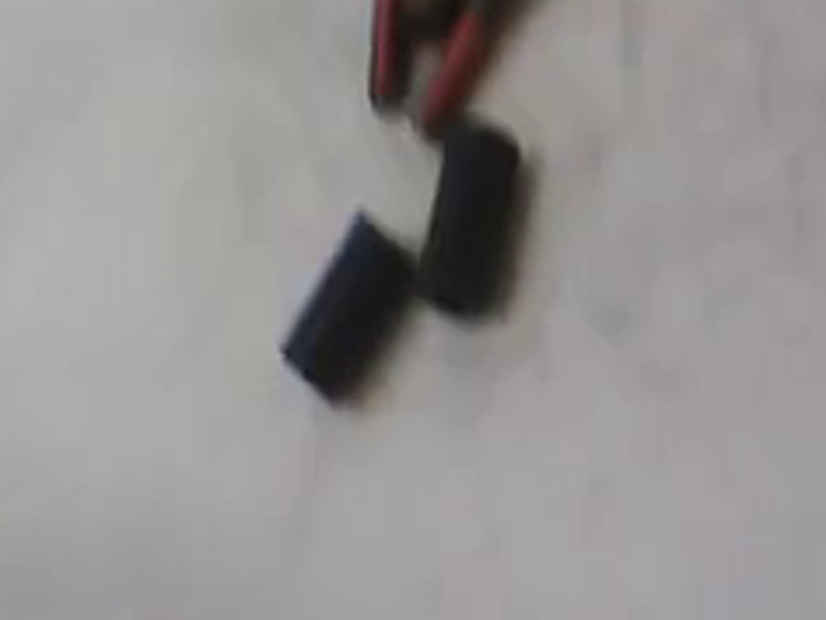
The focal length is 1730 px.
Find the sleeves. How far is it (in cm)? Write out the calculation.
Pixel: (470, 218)
Edge pixels: (454, 313), (491, 127)
Apparent size = √((491 - 454)² + (313 - 127)²) = 190 px
Physical size ≈ 3.8 cm
Depth = focal length · physical size / apparent size = 1730 · 3.8 / 190 = 34.6 cm
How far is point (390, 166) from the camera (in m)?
0.374
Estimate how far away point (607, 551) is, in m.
0.319
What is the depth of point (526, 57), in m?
0.361
